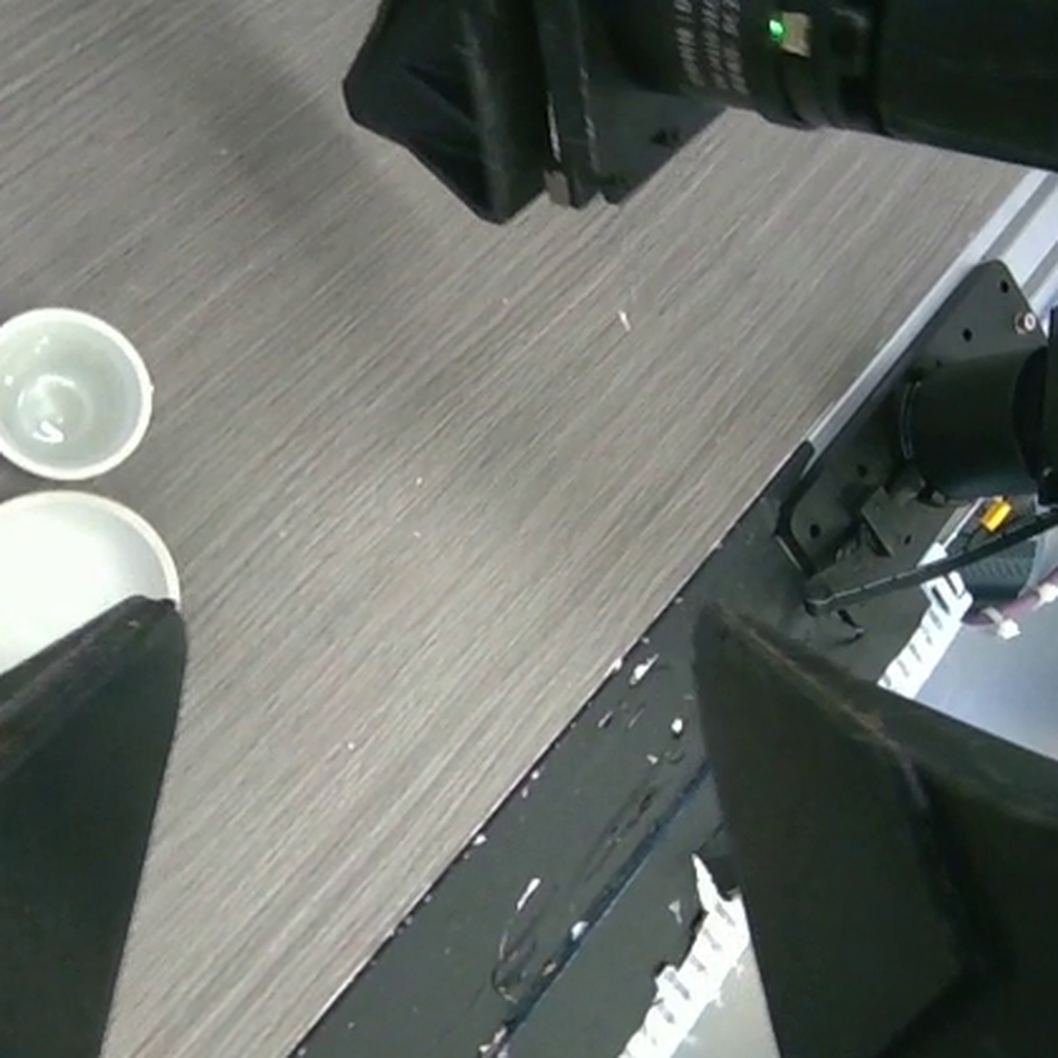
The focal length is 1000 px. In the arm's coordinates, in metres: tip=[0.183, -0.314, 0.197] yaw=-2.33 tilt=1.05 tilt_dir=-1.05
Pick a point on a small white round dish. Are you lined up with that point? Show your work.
Small white round dish: at (44, 561)
Going straight down, the gripper lands at: (186, 613)
Error right in the picture: about -0.043 m
Error up in the picture: about 0.015 m
Picture right, in the arm's axes = (cos(yaw), sin(yaw)) = (cos(-2.33), sin(-2.33)) = (-0.688, -0.725)
Picture up, in the arm's axes = (-sin(yaw), cos(yaw)) = (0.725, -0.688)
Move = error right * picture right + error up * picture up = -0.043 * (-0.688, -0.725) + 0.015 * (0.725, -0.688) = (0.040, 0.021) m
Goal = tip + move = (0.183, -0.314) + (0.040, 0.021) = (0.223, -0.293) m
Length of the move = sqrt(0.040^2 + 0.021^2) = 0.045 m
Lined up (within 0.02 m)? 0.045 >= 0.02, so no
